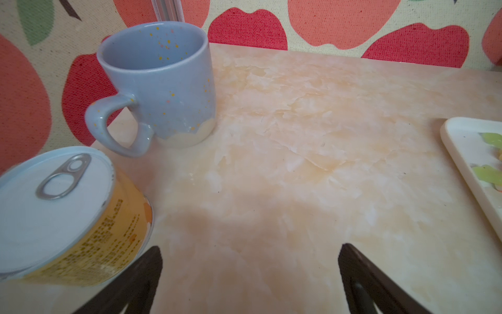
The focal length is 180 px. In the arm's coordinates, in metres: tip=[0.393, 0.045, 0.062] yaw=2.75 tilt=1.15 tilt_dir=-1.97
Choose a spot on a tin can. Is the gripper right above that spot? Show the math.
Tin can: pixel (77, 214)
Where the gripper would land: (246, 268)
Offset right in the picture: about -0.098 m
Offset up in the picture: about 0.017 m
Picture right, in the arm's axes = (cos(yaw), sin(yaw)) = (cos(2.75), sin(2.75)) = (-0.924, 0.382)
Picture up, in the arm's axes = (-sin(yaw), cos(yaw)) = (-0.382, -0.924)
Move = offset right * picture right + offset up * picture up = -0.098 * (-0.924, 0.382) + 0.017 * (-0.382, -0.924) = (0.084, -0.053) m
Goal = tip + move = (0.393, 0.045) + (0.084, -0.053) = (0.477, -0.008) m
Distance to move = sqrt(0.084^2 + (-0.053)^2) = 0.099 m
Lined up (within 0.02 m)? 0.099 >= 0.02, so no
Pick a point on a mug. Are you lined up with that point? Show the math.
Mug: pixel (154, 59)
Where the gripper would land: (246, 268)
Offset right in the picture: about -0.103 m
Offset up in the picture: about 0.175 m
Picture right, in the arm's axes = (cos(yaw), sin(yaw)) = (cos(2.75), sin(2.75)) = (-0.924, 0.382)
Picture up, in the arm's axes = (-sin(yaw), cos(yaw)) = (-0.382, -0.924)
Move = offset right * picture right + offset up * picture up = -0.103 * (-0.924, 0.382) + 0.175 * (-0.382, -0.924) = (0.028, -0.201) m
Goal = tip + move = (0.393, 0.045) + (0.028, -0.201) = (0.421, -0.156) m
Distance to move = sqrt(0.028^2 + (-0.201)^2) = 0.203 m
Lined up (within 0.02 m)? 0.203 >= 0.02, so no
